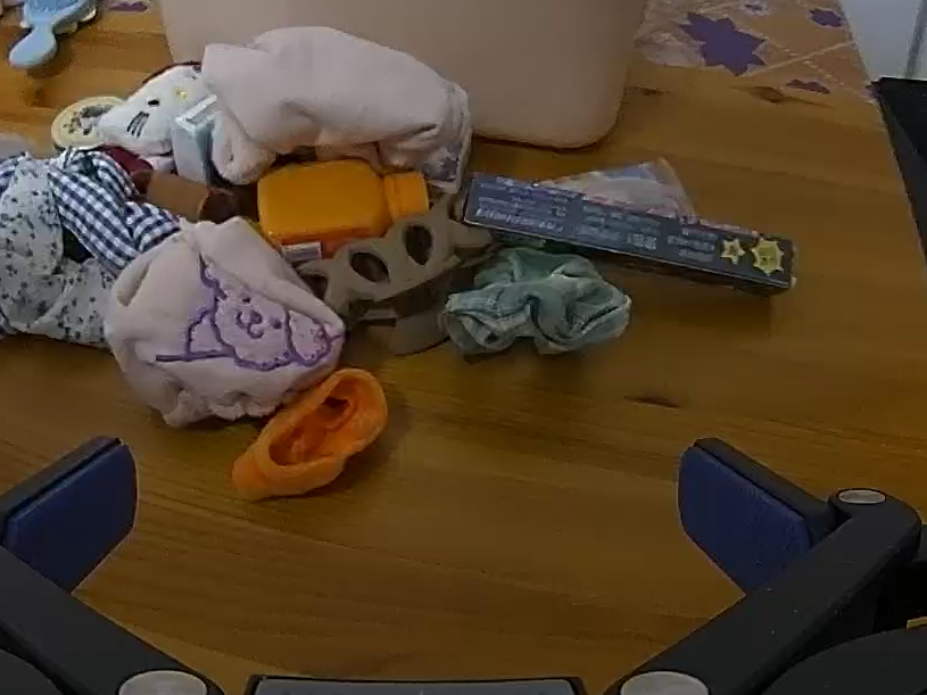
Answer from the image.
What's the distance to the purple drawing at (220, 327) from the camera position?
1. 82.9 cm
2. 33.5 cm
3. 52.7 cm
2
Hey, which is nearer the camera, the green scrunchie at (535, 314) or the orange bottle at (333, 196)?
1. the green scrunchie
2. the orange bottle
1
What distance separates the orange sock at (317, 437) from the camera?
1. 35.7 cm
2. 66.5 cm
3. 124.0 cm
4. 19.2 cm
1
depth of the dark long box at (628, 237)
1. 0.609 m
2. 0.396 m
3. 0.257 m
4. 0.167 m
2
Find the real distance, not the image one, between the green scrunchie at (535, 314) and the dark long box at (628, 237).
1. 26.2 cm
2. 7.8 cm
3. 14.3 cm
2
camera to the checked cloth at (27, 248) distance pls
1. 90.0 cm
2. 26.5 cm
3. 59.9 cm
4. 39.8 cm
4
